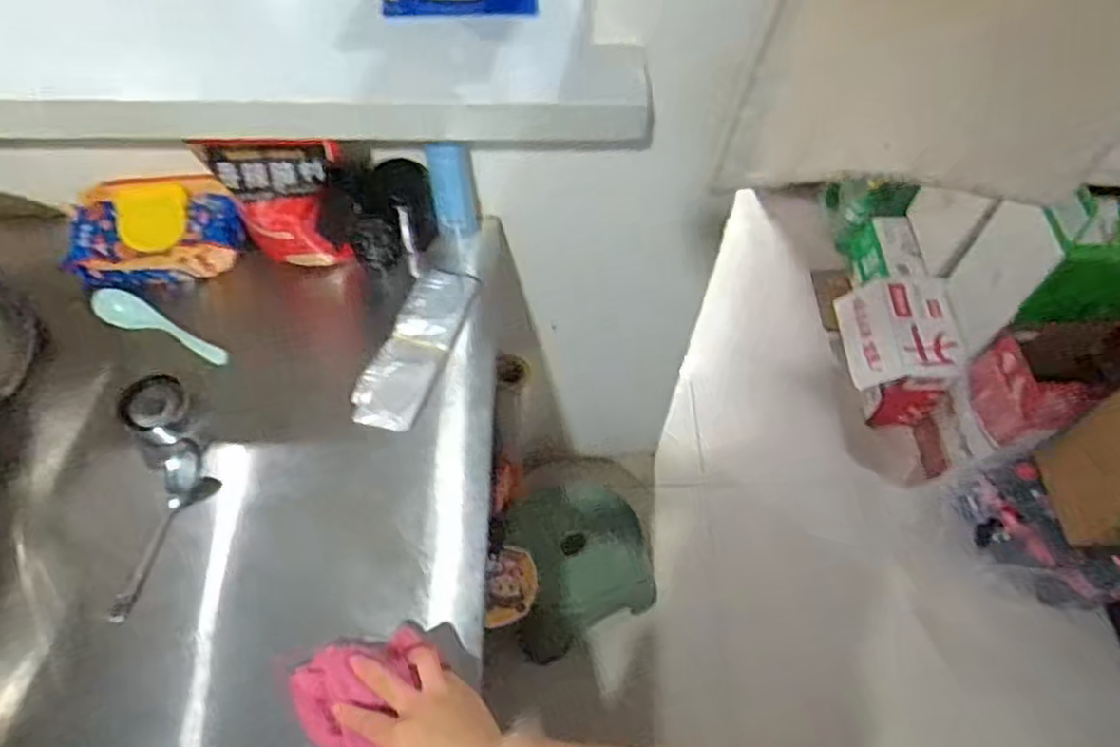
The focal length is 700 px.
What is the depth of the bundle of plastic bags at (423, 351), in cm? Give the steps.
Opposite edges: (455, 272), (371, 427)
True span ≈ 19.7 cm
Apparent span = √((455 − 371)² + (427 − 272)²) = 176 px
Distance = focal length × true span / apparent span = 700 × 19.7 / 176 = 78.4 cm
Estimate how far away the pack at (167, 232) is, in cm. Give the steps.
Opposite edges: (68, 239), (246, 229)
True span ≈ 21.2 cm
Apparent span = √((246 − 68)² + (239 − 229)²) = 178 px
Distance = focal length × true span / apparent span = 700 × 21.2 / 178 = 83.4 cm
